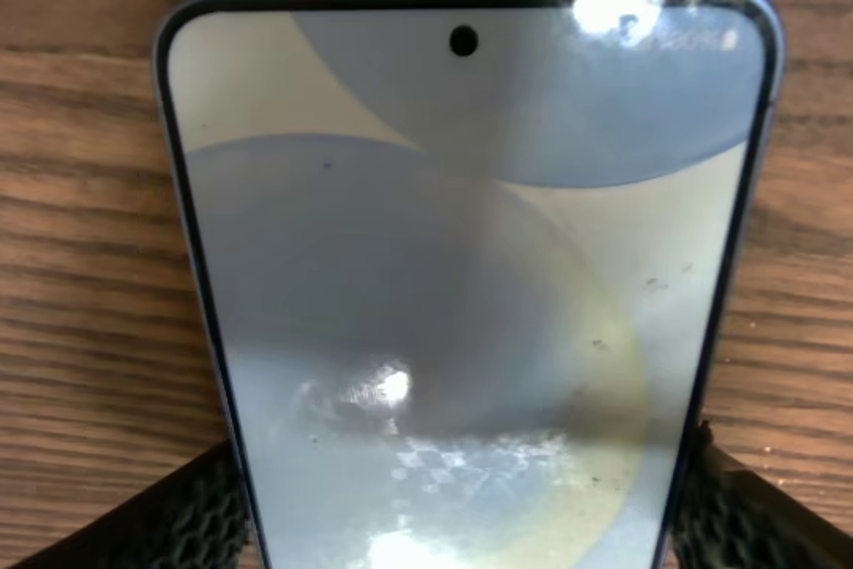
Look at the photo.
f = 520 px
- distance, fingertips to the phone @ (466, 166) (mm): 59
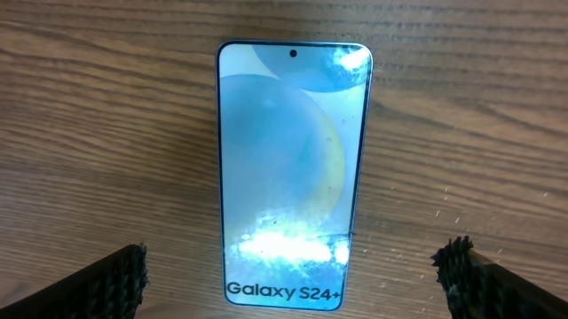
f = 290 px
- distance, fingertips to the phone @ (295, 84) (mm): 85
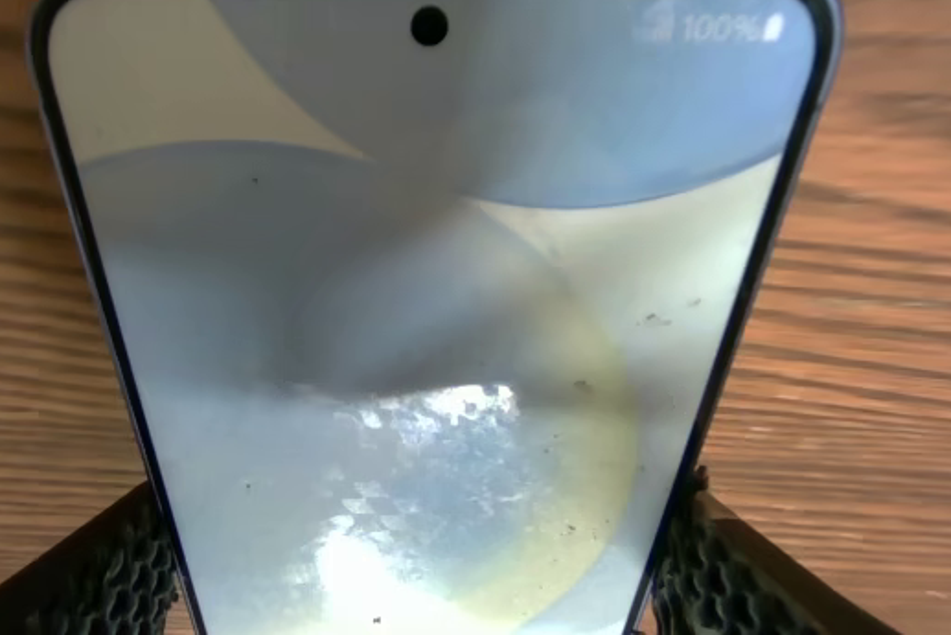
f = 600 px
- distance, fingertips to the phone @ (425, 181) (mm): 57
